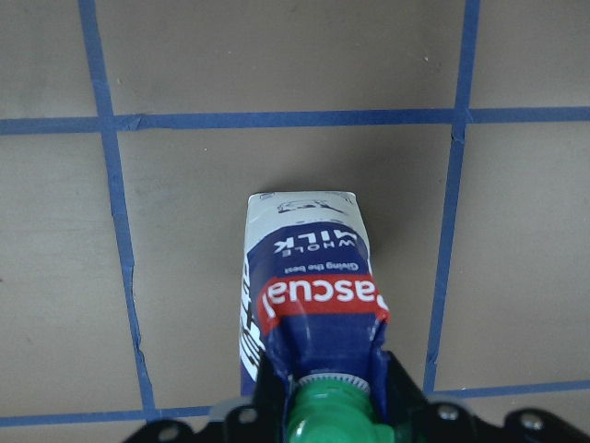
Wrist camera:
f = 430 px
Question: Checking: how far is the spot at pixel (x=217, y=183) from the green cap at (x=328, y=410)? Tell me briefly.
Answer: About 200 millimeters apart.

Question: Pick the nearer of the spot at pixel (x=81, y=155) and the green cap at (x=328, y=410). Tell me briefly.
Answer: Closer: the green cap at (x=328, y=410)

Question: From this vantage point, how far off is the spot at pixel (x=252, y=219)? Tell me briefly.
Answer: Looks like 249 millimeters.

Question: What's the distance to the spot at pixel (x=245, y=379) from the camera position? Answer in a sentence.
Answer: That's 203 millimeters.

